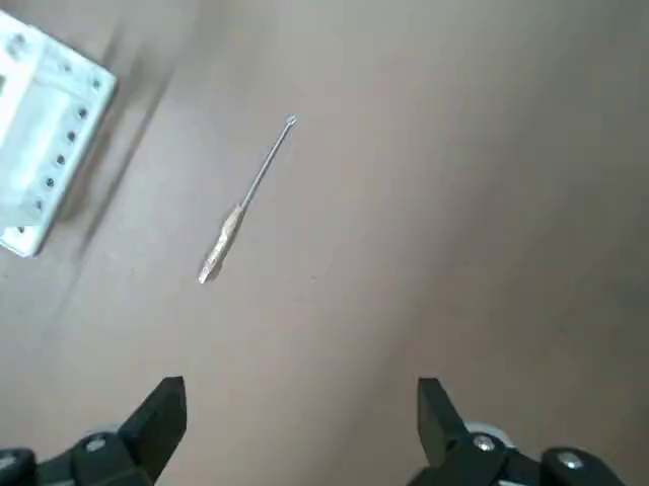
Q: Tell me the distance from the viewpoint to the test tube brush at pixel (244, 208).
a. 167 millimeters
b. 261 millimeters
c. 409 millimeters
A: c. 409 millimeters
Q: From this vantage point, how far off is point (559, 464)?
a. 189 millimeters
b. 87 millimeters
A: b. 87 millimeters
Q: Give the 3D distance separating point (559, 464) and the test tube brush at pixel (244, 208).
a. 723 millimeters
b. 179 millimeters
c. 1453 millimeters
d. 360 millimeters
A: d. 360 millimeters
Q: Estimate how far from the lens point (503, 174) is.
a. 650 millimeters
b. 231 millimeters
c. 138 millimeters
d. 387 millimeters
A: d. 387 millimeters
